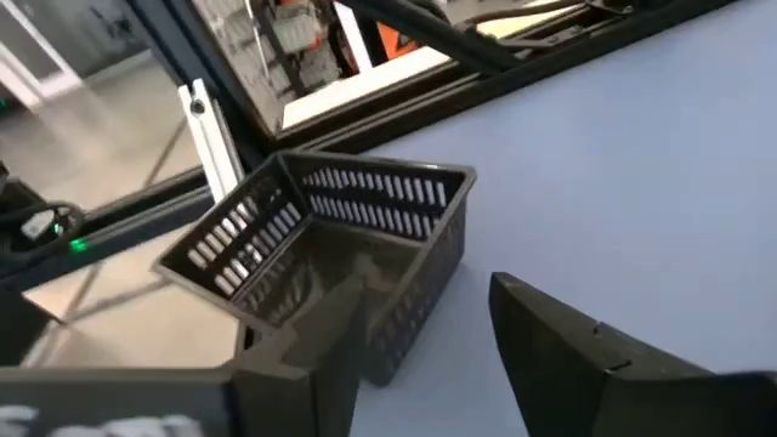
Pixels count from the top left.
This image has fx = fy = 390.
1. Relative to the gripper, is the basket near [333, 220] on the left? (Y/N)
Y.
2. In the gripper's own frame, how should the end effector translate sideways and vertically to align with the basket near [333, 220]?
5 cm left, 4 cm down.
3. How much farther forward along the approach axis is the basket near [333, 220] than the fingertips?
Around 17 cm.
